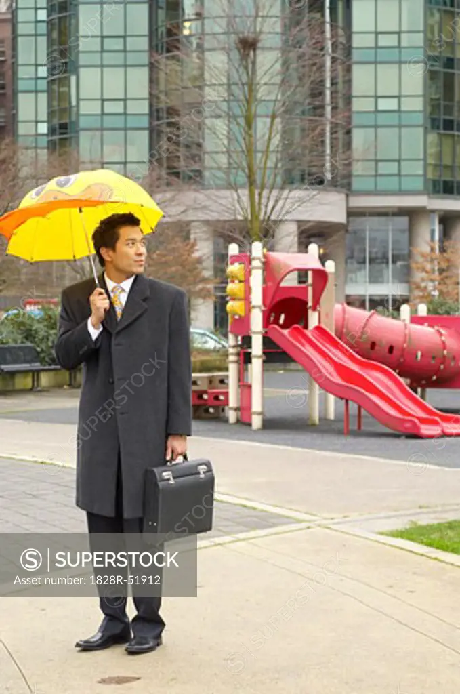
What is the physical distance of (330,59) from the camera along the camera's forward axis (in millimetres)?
39062

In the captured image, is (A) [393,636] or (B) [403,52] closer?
(A) [393,636]

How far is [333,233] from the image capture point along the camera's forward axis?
193 ft

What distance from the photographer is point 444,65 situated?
5803cm

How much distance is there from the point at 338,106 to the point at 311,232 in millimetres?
10568

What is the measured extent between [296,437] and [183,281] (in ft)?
68.9

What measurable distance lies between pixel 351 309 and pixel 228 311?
2503 millimetres

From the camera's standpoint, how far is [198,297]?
38062 mm

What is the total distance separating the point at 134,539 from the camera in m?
5.30

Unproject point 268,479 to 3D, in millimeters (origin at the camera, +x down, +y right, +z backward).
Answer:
(1236, 360, -11156)

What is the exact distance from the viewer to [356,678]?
4.89 meters

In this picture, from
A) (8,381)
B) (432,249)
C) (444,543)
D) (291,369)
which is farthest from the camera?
(432,249)

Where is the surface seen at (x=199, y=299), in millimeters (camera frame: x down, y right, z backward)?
(-1733, -1122, -44000)

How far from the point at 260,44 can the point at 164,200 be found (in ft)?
18.7

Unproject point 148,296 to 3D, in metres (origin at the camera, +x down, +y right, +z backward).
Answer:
(-0.23, -0.37, -5.46)

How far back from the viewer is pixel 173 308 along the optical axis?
5.49m

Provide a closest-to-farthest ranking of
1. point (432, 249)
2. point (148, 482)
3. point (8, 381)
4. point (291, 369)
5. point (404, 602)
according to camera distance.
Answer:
point (148, 482) → point (404, 602) → point (8, 381) → point (291, 369) → point (432, 249)

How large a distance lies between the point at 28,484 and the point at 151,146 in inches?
1886

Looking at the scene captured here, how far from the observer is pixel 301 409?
813 inches

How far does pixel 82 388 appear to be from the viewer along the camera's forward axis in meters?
5.62

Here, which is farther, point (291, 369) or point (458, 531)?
point (291, 369)

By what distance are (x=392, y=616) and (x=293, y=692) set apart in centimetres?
133

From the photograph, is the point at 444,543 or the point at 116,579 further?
the point at 444,543
